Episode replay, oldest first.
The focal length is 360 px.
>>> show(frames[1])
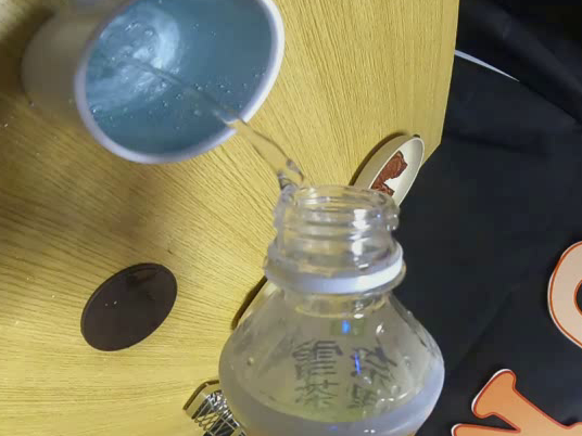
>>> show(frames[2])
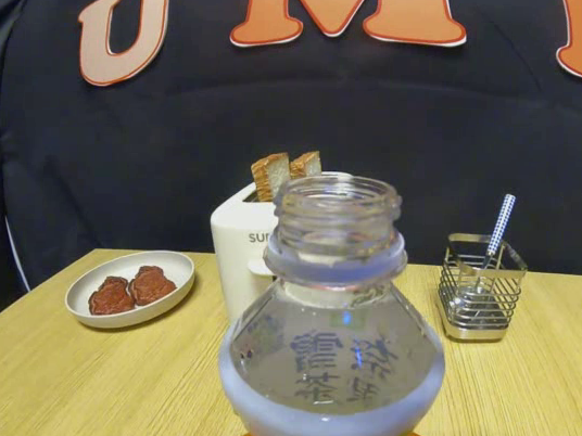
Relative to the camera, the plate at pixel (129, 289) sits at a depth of 450 mm.
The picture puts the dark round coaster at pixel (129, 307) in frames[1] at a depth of 282 mm.
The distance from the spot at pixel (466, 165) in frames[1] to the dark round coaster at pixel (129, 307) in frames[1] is 785 mm.
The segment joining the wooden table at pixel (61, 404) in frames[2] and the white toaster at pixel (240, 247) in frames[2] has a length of 247 mm.
